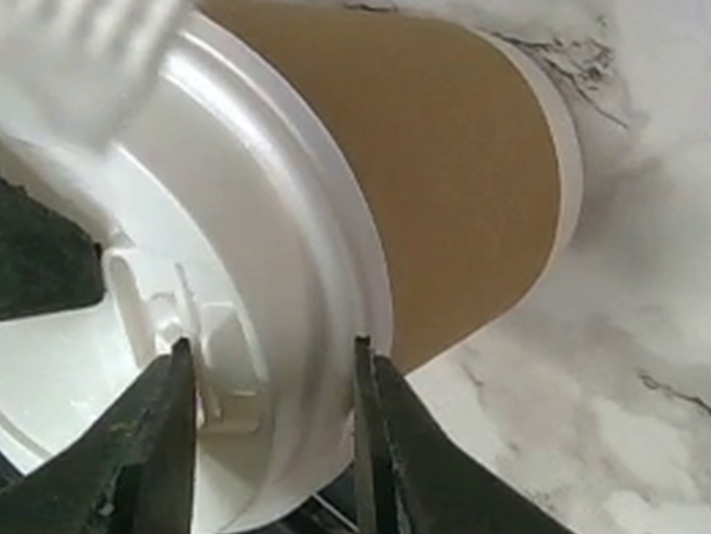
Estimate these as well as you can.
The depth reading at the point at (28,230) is 0.15 m.
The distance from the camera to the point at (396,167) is 0.16 m.
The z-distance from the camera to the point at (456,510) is 0.09 m.
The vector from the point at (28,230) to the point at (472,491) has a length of 0.08 m.
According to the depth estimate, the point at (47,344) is 0.16 m from the camera.
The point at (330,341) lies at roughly 0.15 m from the camera.
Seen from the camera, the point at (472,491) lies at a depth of 0.10 m.
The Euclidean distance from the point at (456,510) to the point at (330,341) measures 0.06 m.
